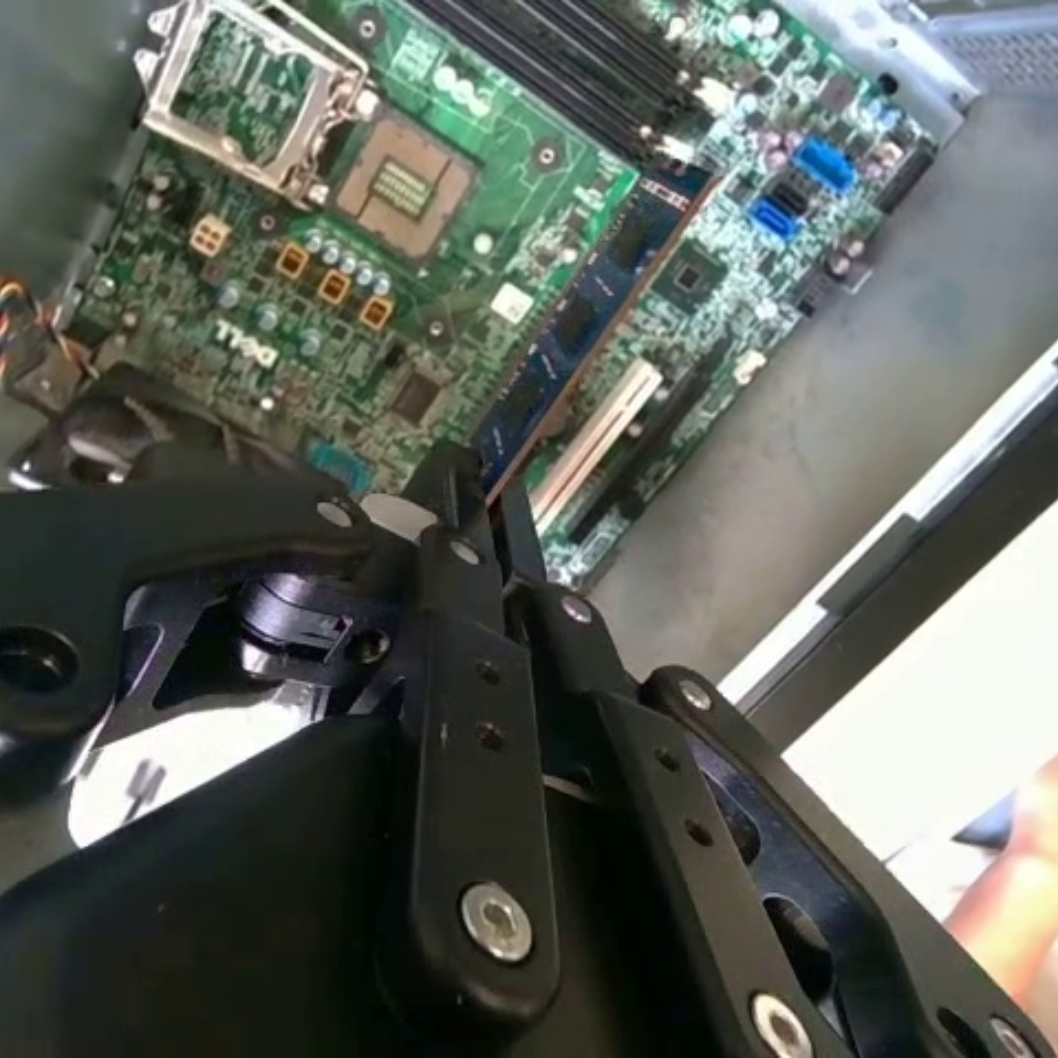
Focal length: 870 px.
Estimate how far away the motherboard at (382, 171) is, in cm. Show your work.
True size ≈ 25.3 cm
Opposite edges: (138, 66), (778, 341)
Size in pixels = sqrt((778 - 138)^2 + (341 - 66)^2) = 697 px
Distance = focal length * true size / size in pixels = 870 * 25.3 / 697 = 31.6 cm
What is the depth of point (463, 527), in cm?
13.1
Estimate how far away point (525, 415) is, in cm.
15.3
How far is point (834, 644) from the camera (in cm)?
22.8
